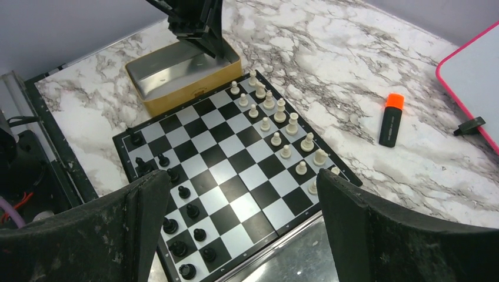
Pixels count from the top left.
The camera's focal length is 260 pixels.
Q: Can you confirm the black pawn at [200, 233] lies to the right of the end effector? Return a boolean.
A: False
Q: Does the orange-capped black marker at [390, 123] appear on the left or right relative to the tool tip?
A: Right.
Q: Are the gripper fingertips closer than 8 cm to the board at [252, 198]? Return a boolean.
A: False
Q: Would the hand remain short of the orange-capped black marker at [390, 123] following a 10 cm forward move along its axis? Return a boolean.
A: True
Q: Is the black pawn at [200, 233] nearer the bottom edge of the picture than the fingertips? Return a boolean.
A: True.
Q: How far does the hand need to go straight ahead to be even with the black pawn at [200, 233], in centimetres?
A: ~3.6 cm.
